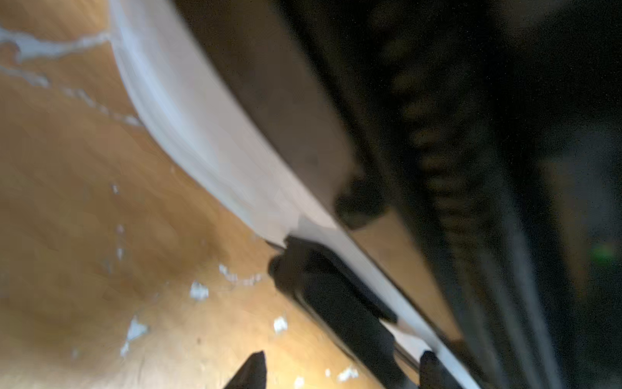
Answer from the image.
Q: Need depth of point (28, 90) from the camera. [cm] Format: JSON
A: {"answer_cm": 9}
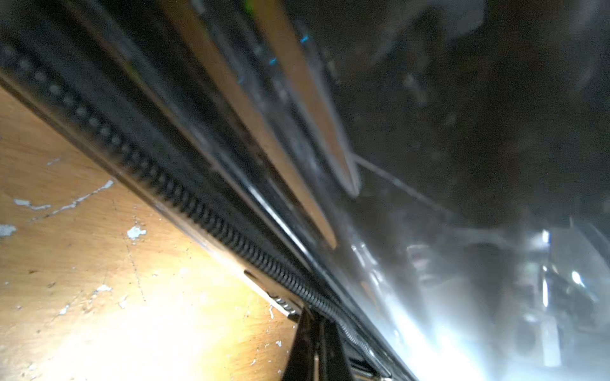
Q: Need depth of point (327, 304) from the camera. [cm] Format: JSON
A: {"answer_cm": 10}
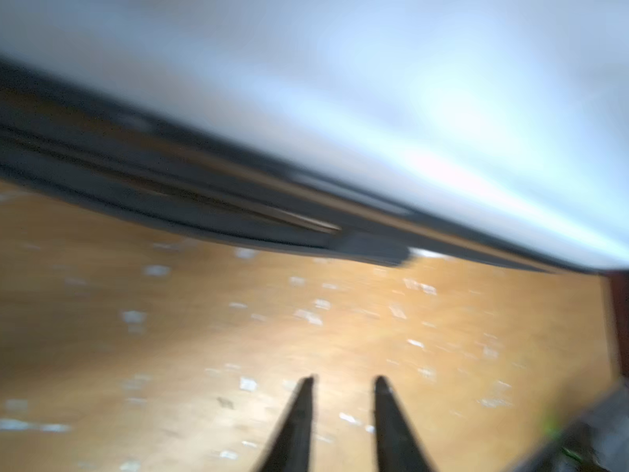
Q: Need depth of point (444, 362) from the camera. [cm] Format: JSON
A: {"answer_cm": 26}
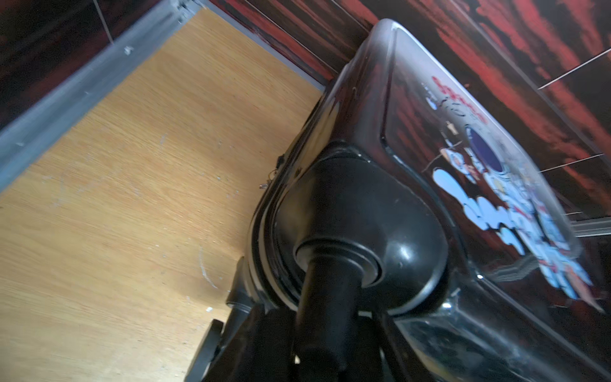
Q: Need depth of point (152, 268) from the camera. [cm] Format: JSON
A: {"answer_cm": 30}
